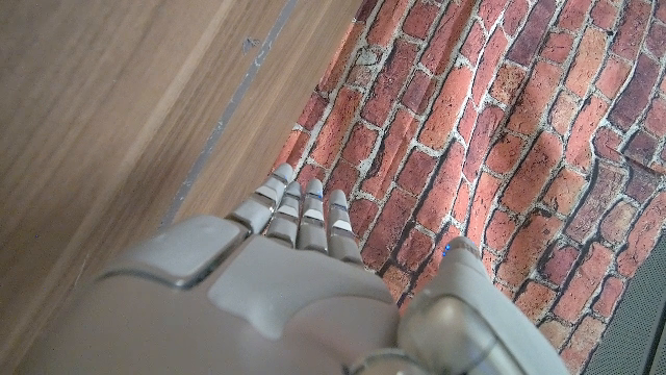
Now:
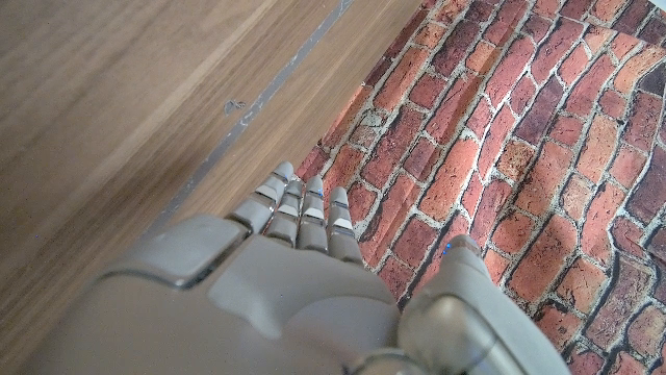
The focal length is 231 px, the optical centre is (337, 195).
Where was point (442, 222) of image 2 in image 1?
[441, 150]
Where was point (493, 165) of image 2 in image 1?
[487, 91]
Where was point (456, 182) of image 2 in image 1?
[452, 111]
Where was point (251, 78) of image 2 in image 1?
[262, 13]
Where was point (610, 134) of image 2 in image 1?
[599, 47]
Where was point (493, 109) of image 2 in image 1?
[486, 33]
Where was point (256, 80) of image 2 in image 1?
[266, 16]
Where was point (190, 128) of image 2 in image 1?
[219, 67]
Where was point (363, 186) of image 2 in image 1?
[364, 127]
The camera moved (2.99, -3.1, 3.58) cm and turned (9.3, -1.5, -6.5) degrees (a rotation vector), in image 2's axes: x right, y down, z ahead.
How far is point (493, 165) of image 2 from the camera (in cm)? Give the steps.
Same point in image 1: (487, 91)
Lens distortion: small, but non-square pixels can throw off triangulation
Estimated depth ≈ 54.3 cm
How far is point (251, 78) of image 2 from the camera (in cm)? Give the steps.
Same point in image 1: (262, 13)
Lens distortion: small, but non-square pixels can throw off triangulation
Estimated depth ≈ 21.5 cm
